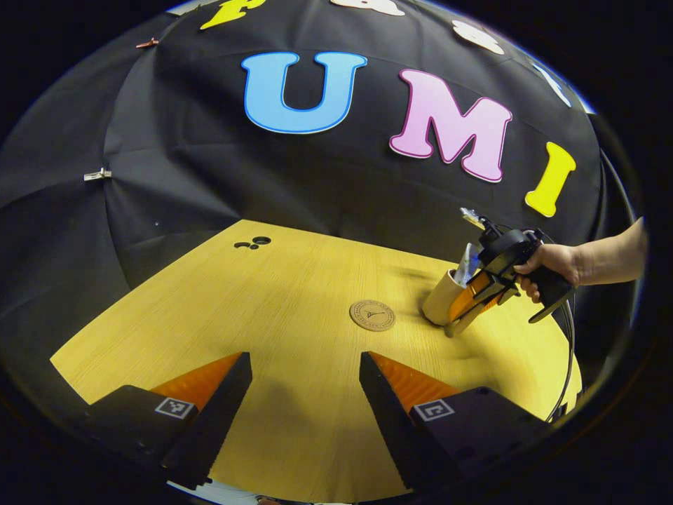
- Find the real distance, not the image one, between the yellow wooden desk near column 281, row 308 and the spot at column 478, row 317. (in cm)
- 47.3 cm
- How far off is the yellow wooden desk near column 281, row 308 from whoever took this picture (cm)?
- 37.2 cm
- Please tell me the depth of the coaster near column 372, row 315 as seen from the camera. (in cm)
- 40.5 cm
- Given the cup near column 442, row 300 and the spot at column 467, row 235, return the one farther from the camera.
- the spot at column 467, row 235
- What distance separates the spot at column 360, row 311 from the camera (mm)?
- 412 mm
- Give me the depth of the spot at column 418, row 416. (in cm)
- 6.6 cm
